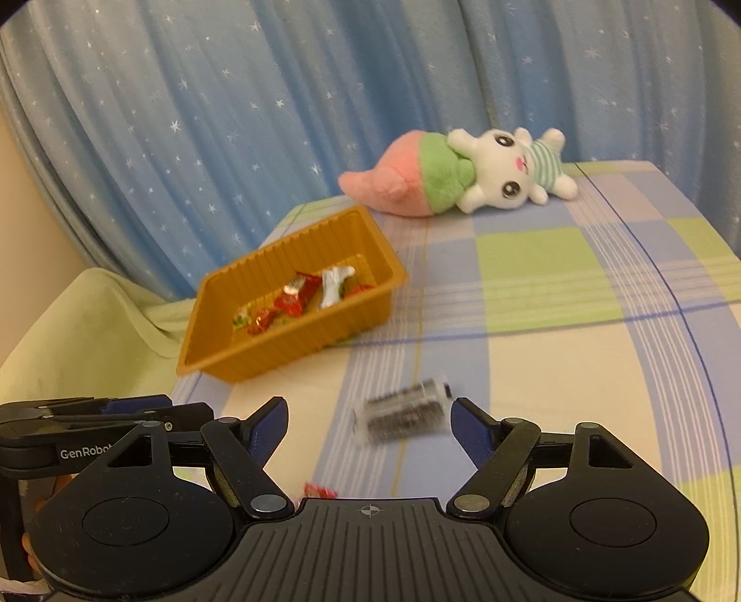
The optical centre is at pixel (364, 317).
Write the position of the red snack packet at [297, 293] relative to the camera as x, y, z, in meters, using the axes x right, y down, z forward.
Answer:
(-0.094, -0.034, 0.440)
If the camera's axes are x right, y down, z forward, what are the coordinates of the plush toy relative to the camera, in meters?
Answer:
(0.078, -0.204, 0.450)
